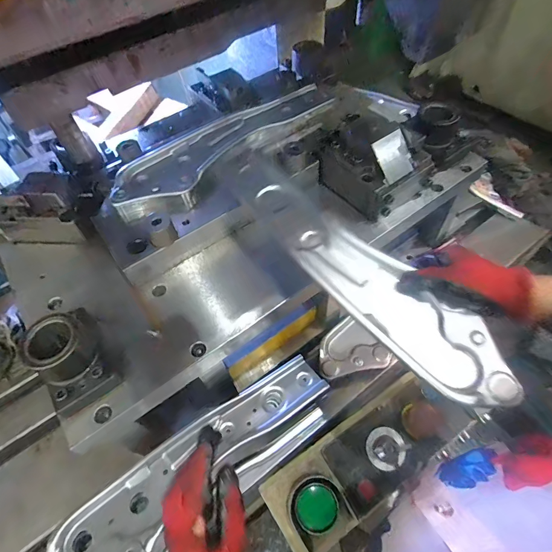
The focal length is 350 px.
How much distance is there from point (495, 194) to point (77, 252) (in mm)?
951

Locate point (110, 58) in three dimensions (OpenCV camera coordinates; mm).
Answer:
(-153, -201, 327)

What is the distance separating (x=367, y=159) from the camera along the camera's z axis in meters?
0.555

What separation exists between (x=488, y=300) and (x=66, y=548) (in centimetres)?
57.9

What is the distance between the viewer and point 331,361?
25.49 inches

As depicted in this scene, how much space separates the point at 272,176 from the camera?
1.679ft

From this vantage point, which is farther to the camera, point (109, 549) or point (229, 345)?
point (229, 345)

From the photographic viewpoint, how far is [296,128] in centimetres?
66.8

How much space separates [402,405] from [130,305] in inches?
19.86

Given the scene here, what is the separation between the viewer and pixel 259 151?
21.07 inches

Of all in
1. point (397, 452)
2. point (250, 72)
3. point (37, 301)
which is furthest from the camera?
point (250, 72)

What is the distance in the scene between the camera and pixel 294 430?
0.614m

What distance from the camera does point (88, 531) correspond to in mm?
454

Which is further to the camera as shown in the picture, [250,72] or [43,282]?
[250,72]

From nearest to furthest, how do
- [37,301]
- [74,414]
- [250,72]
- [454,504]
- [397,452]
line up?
[454,504] < [74,414] < [37,301] < [397,452] < [250,72]

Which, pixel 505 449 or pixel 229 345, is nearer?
pixel 505 449

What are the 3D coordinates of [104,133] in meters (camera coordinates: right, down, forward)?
(-0.588, -0.489, 1.211)

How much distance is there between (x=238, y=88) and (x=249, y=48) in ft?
1.927

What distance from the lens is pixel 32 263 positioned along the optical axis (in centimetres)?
57.3

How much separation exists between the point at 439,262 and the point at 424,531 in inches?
10.16

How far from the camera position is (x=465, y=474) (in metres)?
0.288

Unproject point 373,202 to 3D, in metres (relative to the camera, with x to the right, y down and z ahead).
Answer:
(0.156, -0.118, 0.565)

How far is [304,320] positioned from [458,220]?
469 millimetres
